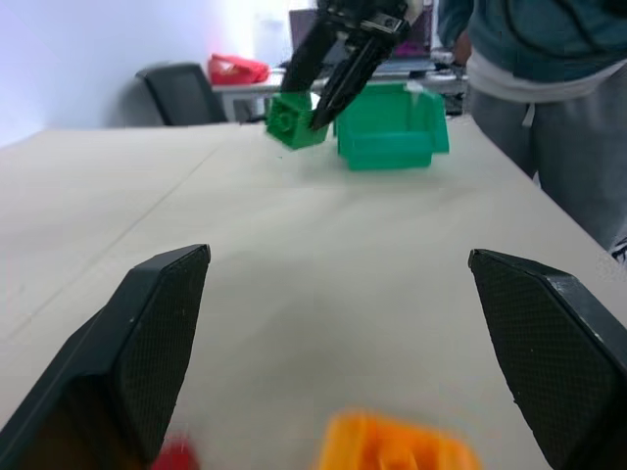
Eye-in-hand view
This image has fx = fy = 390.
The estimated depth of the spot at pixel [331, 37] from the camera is 11.5in.
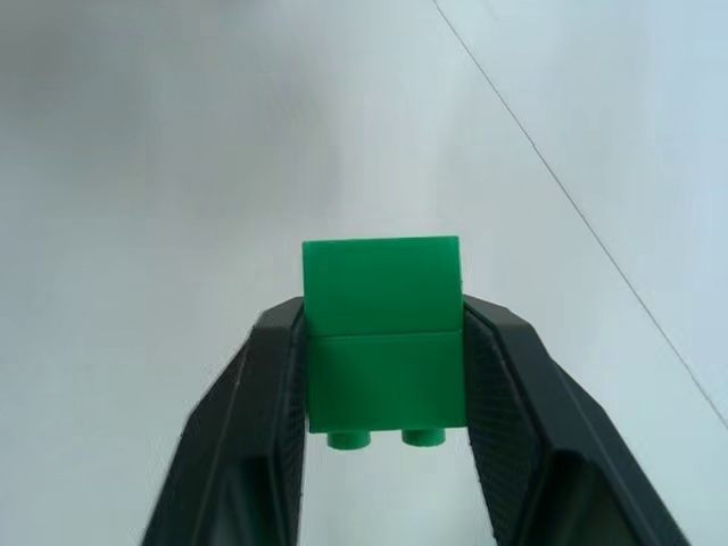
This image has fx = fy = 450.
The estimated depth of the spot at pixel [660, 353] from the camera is 10.9in.
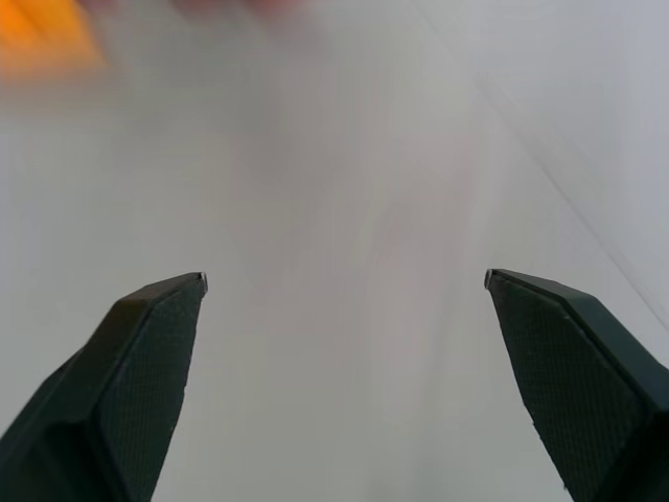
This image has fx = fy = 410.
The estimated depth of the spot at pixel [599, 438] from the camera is 2.5in.
